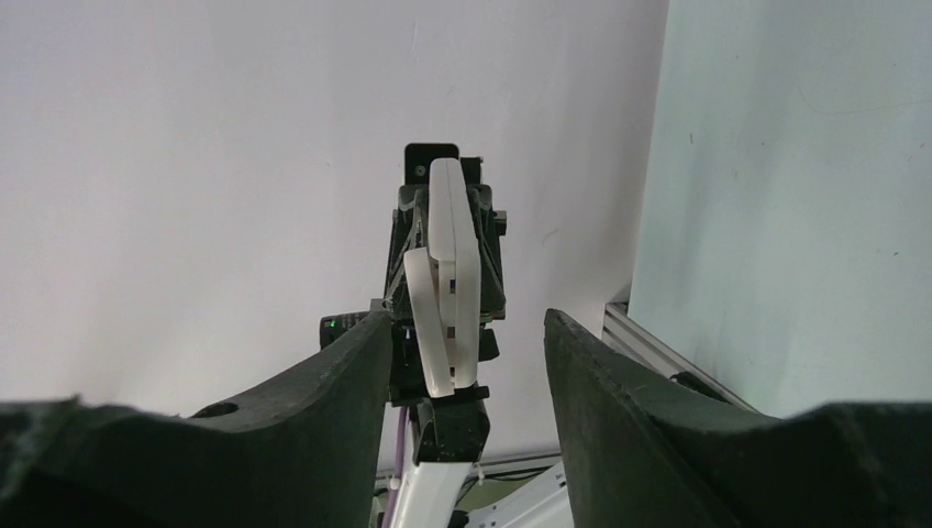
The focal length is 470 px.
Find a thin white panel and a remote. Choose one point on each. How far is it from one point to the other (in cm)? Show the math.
Thin white panel: pixel (422, 319), depth ≈ 15.3 cm
Remote: pixel (453, 248), depth ≈ 14.7 cm
Offset in the image plane ≈ 2.5 cm
Depth offset = 15.3 - 14.7 = 0.6 cm
Distance = sqrt(offset in the image plane^2 + depth offset^2) = sqrt(2.5^2 + 0.6^2) = 2.6 cm
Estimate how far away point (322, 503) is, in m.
0.081
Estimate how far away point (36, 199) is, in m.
0.588
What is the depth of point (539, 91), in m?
0.680
